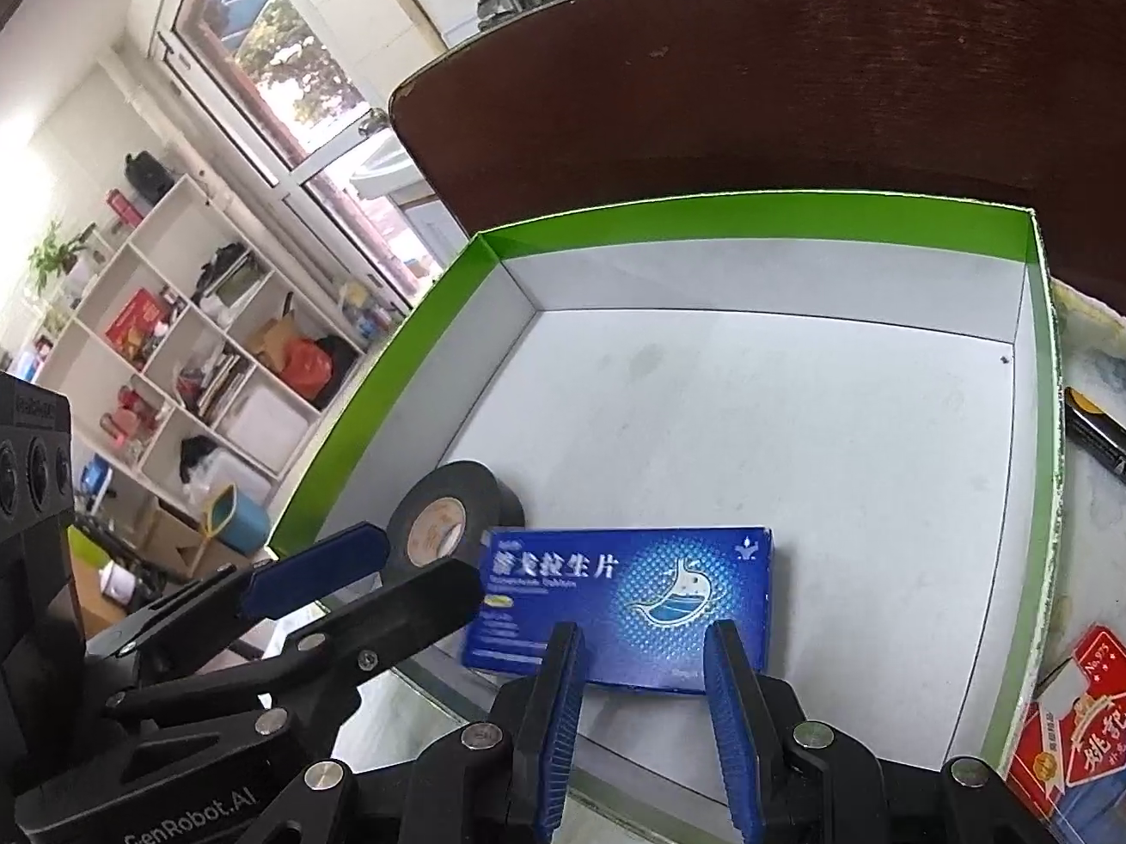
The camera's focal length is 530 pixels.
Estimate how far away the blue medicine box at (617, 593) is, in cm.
17.6
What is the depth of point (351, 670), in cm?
10.2
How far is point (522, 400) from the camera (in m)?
0.277
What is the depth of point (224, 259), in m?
1.372
